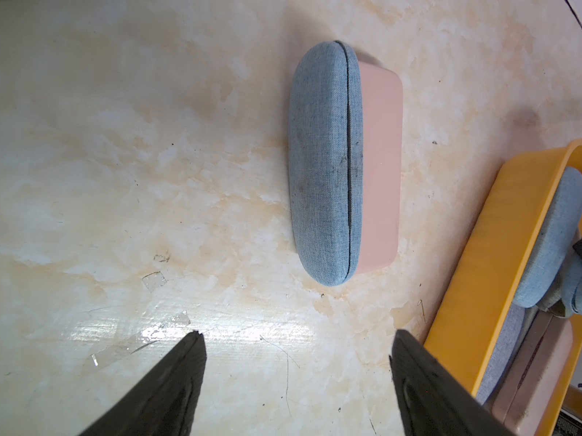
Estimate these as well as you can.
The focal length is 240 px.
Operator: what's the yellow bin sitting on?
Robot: the pale marbled surface
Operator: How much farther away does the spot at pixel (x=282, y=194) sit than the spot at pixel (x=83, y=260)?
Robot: Relative to the spot at pixel (x=83, y=260), the spot at pixel (x=282, y=194) is further back by 5.0 cm.
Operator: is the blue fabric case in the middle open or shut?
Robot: shut
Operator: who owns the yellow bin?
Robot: can't tell from the photo
